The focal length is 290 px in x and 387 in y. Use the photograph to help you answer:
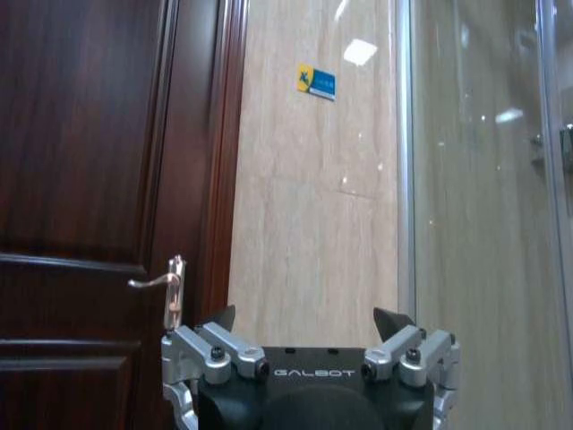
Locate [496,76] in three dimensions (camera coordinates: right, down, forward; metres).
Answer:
(0.466, -0.242, 0.667)

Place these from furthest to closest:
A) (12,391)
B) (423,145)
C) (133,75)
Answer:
1. (423,145)
2. (133,75)
3. (12,391)

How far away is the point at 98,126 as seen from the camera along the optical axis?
71.4 centimetres

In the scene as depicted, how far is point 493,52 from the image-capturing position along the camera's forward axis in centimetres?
68.2

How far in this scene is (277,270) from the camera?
72.3 cm

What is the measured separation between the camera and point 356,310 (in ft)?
2.559

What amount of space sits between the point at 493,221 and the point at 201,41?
0.823 metres

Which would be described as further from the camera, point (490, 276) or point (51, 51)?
point (51, 51)

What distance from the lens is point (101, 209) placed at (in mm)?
693

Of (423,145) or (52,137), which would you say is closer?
(52,137)

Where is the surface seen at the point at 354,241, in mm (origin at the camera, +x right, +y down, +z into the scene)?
(171, 51, 808)

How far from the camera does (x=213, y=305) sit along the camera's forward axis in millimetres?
645

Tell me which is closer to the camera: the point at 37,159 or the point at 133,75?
the point at 37,159

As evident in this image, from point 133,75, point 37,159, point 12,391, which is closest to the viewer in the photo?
point 12,391

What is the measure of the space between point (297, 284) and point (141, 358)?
397 millimetres

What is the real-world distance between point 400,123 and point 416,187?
168mm

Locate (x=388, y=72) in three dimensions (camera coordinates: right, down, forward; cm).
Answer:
(30.6, -35.2, 93.8)

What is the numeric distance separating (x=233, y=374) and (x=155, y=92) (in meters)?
0.792

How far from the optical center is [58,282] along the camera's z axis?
0.646 m

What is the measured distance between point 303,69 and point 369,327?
0.574 metres

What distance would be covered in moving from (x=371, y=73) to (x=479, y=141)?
1.195ft

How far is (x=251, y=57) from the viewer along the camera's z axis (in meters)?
0.783

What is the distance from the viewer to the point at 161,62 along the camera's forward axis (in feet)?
2.569
